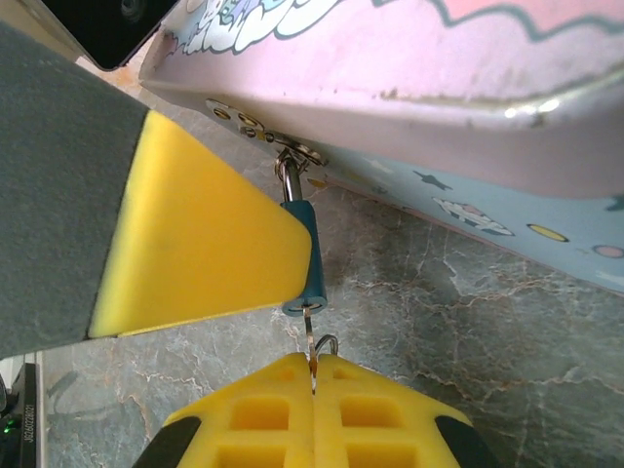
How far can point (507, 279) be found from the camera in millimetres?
97

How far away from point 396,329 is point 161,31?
133 mm

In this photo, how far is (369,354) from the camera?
0.388 feet

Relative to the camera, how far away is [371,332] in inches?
4.74

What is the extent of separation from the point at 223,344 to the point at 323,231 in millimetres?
72

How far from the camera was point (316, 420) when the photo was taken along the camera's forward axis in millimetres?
63

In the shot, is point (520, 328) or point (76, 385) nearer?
point (520, 328)

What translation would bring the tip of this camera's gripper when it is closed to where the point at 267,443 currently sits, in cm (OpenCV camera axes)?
(-0.8, -0.2, -3.5)

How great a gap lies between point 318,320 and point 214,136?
7.12 inches

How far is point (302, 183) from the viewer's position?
0.576 feet

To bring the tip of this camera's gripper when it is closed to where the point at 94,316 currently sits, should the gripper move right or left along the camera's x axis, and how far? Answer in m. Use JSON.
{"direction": "left", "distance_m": 0.031}

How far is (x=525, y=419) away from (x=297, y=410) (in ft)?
0.18

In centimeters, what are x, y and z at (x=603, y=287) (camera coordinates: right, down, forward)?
(6.2, 1.2, 8.1)

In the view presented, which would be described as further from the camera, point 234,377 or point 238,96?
point 234,377

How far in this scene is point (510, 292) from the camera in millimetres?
96

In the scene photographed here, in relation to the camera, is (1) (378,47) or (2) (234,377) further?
(2) (234,377)

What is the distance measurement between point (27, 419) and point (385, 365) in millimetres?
370

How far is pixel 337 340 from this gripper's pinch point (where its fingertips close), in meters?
0.04

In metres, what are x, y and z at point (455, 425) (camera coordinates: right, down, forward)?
(0.023, 0.032, 0.061)

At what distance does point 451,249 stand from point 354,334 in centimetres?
4.2

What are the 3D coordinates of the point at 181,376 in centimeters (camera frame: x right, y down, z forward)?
(-6.7, 7.3, 18.9)

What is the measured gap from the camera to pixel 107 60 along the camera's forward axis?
0.413ft

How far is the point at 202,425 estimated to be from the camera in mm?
62

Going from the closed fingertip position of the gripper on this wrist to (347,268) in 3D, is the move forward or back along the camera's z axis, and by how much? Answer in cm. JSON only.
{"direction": "forward", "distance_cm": 4.4}

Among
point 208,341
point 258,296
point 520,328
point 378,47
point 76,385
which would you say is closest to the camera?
point 378,47

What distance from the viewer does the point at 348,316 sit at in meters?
0.13

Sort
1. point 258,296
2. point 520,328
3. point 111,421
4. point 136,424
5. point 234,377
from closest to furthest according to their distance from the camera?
point 258,296 → point 520,328 → point 234,377 → point 136,424 → point 111,421
